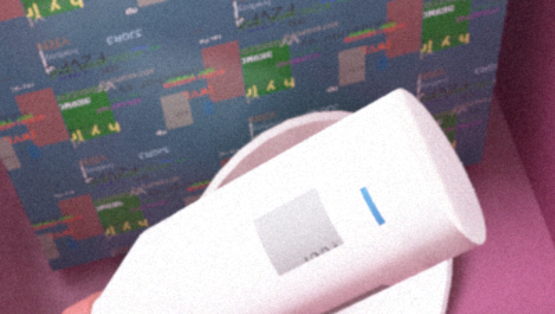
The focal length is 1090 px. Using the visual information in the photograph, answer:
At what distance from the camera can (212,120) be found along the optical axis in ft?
1.31

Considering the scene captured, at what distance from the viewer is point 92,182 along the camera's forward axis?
41.0cm

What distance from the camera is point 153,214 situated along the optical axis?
1.434 feet

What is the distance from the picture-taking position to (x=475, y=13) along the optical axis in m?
0.39

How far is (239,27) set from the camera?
0.36 metres
